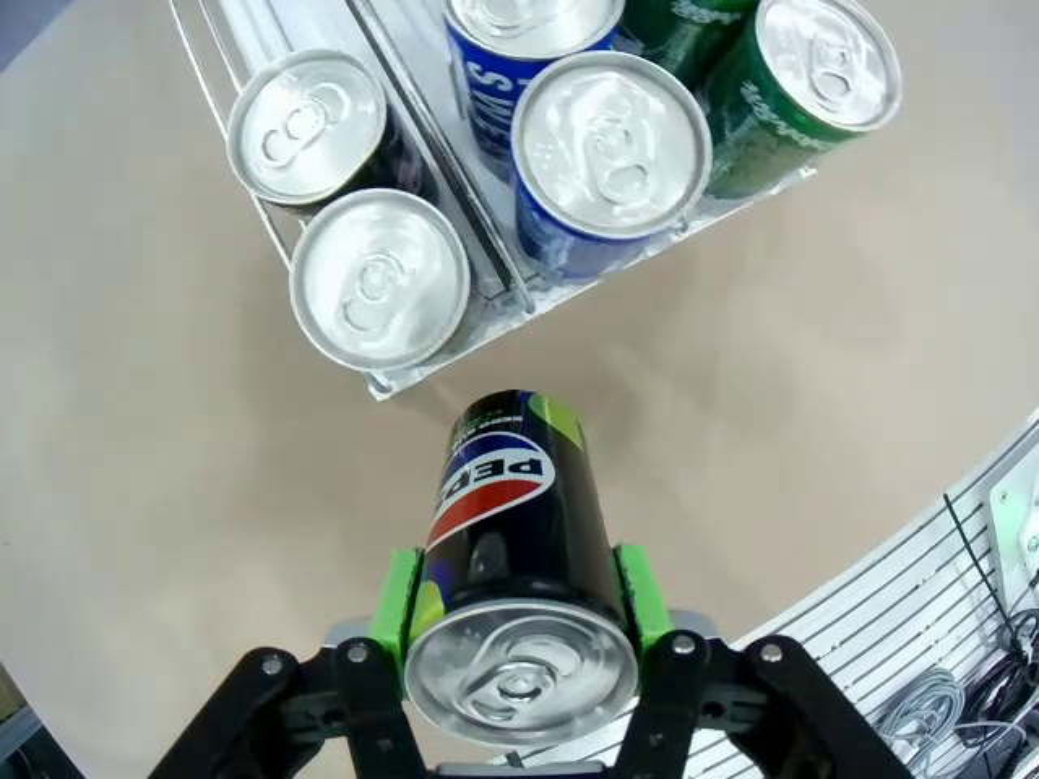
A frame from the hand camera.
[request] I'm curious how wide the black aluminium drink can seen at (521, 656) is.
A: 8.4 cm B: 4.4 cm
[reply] B
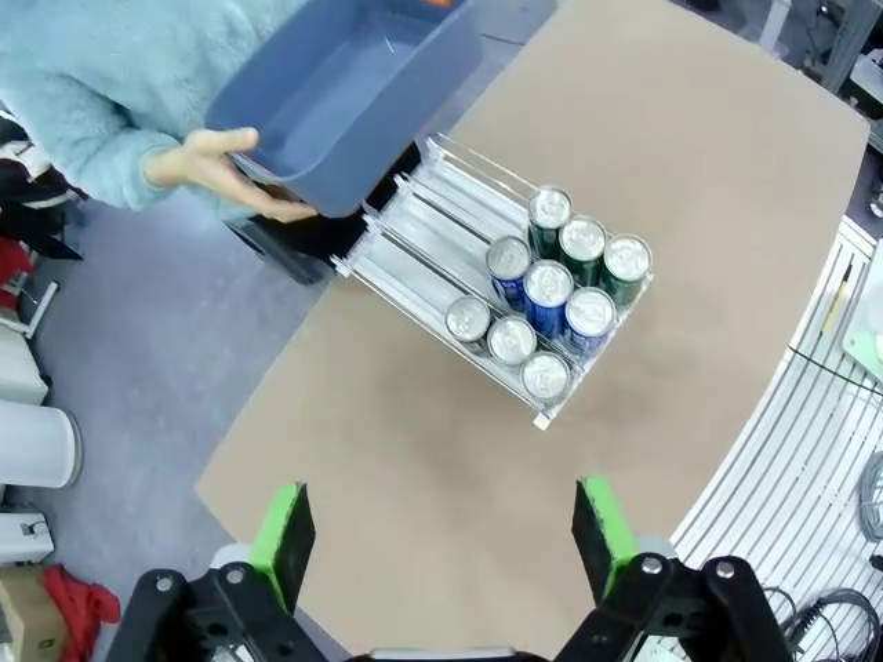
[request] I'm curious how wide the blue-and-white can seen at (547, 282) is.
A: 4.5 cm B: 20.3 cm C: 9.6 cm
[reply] A
